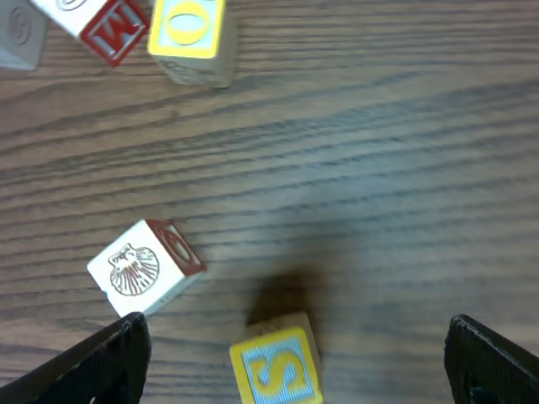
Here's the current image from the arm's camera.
Would a hand coming straight in from the left edge of the frame pass the pale wooden cube @ 145,268's horizontal position before reaching the yellow-faced wooden cube @ 274,358's? Answer: Yes
Scanning this photo from top to bottom, which do you reach first, the pale wooden cube @ 145,268 or the yellow-faced wooden cube @ 274,358? Answer: The pale wooden cube
Using the usual image convention with the origin at the top-left corner, which has a smaller row index: the pale wooden cube @ 145,268 or the yellow-faced wooden cube @ 274,358? Answer: The pale wooden cube
To shift the view from the pale wooden cube @ 145,268 toward the yellow-faced wooden cube @ 274,358, should the camera pan left or right? Answer: Right
